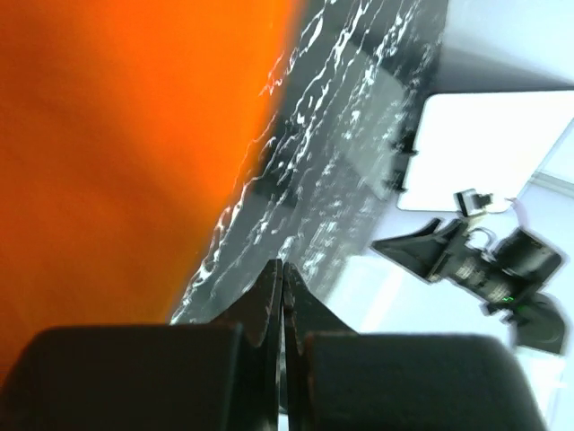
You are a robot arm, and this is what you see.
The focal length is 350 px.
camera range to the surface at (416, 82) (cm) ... 64.6
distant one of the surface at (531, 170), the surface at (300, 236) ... surface at (531, 170)
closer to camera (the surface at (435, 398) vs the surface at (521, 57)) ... surface at (435, 398)
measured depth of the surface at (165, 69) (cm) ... 18.5
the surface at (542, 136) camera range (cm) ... 71.7
